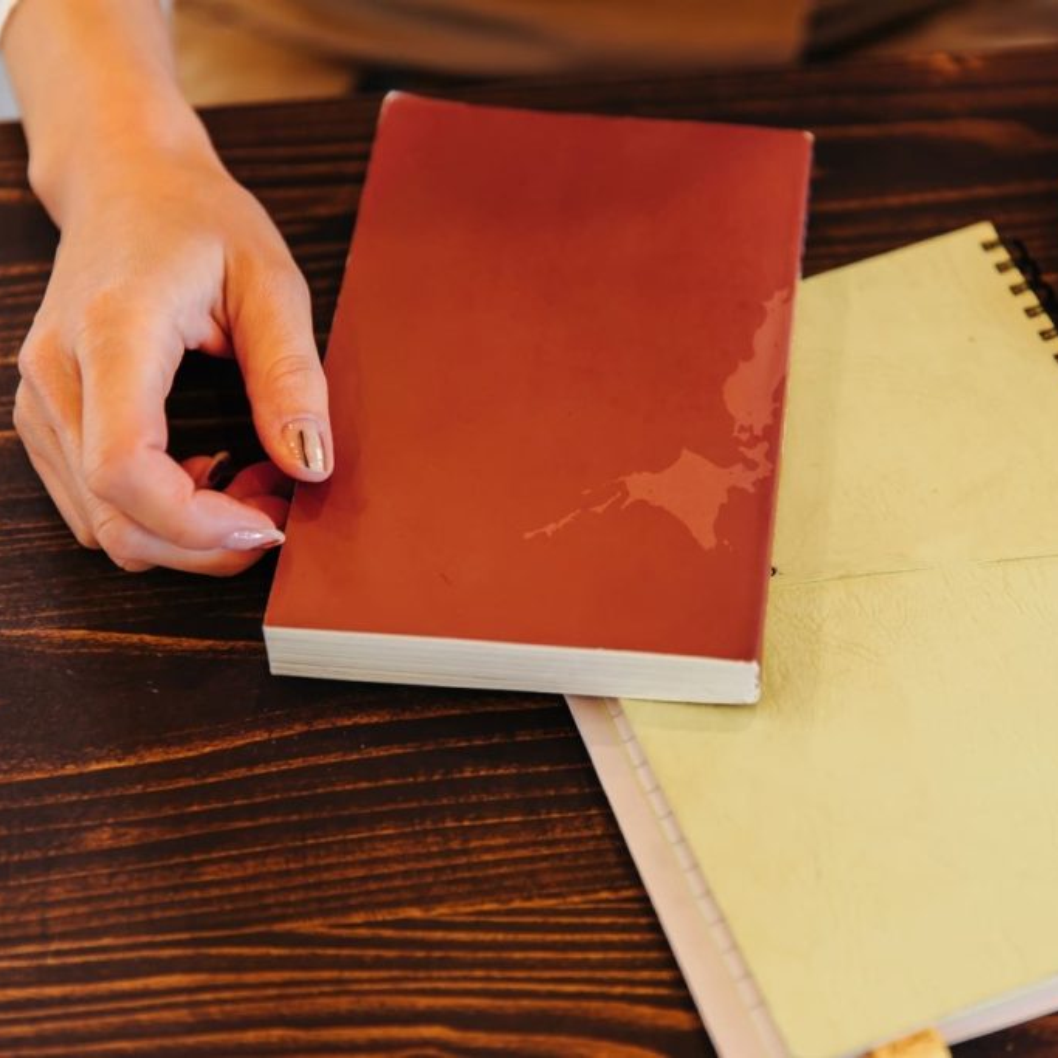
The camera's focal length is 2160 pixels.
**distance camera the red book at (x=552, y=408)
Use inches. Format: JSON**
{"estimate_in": 25.4}

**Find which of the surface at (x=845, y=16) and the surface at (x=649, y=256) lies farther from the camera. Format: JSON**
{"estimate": "surface at (x=845, y=16)"}

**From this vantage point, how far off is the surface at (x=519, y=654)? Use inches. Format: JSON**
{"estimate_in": 24.2}

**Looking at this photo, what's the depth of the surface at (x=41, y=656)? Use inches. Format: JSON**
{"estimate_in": 25.6}

